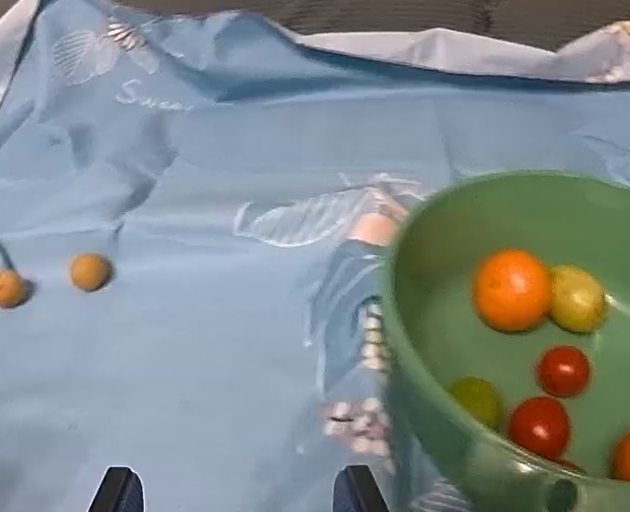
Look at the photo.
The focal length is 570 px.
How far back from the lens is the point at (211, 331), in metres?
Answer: 0.334 m
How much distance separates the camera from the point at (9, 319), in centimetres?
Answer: 35.6 cm
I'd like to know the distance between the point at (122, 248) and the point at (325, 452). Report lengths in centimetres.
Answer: 21.9 cm
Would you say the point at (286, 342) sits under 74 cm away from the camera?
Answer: yes
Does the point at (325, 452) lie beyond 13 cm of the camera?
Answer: yes
